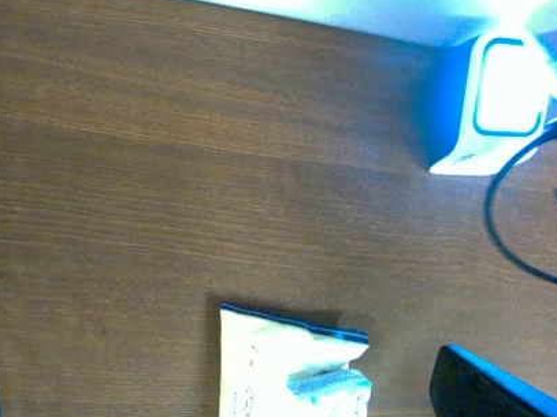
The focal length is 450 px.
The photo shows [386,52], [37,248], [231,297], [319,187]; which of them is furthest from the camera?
[386,52]

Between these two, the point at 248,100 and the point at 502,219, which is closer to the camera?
the point at 248,100

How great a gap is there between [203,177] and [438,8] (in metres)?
0.280

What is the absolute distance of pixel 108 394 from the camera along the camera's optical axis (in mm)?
355

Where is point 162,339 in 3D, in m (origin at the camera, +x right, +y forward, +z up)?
(-0.102, 0.377, -0.115)

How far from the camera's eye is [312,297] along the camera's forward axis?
0.428 metres

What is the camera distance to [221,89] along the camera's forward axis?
431mm

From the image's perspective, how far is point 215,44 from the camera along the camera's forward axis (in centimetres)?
43.7

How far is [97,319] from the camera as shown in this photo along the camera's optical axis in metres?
0.362

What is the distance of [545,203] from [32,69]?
55.1 centimetres

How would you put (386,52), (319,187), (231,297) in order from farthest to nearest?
(386,52) → (319,187) → (231,297)

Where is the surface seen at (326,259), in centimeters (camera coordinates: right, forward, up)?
(4.4, 43.9, -4.9)

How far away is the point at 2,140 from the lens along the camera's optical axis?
358mm

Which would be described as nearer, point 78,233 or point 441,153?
point 78,233

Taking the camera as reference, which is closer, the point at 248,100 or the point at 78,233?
the point at 78,233

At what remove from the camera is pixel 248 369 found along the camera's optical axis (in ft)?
1.208

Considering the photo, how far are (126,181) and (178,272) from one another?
0.095 meters

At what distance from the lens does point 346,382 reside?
1.249 feet

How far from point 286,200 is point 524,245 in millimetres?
272

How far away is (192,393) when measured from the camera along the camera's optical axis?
14.89 inches

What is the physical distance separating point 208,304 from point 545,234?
380 millimetres

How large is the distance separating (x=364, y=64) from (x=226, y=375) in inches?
13.45

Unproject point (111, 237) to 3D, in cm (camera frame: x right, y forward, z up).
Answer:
(-14.7, 37.6, -2.5)
